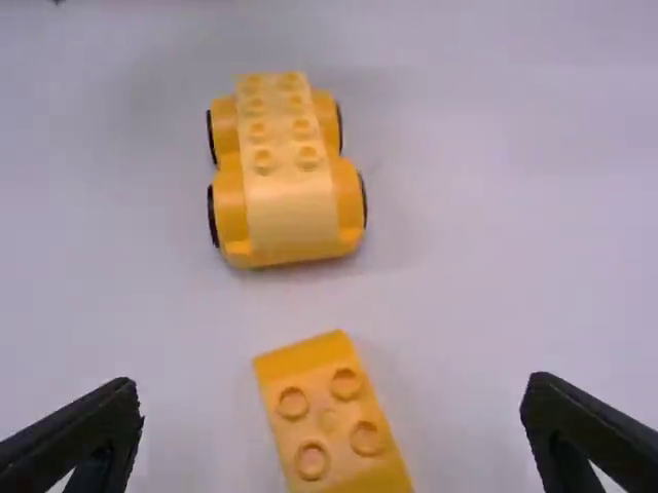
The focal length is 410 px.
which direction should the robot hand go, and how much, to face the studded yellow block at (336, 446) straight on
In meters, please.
right 0.001, down 0.025
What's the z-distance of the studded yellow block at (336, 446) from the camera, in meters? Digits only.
0.111
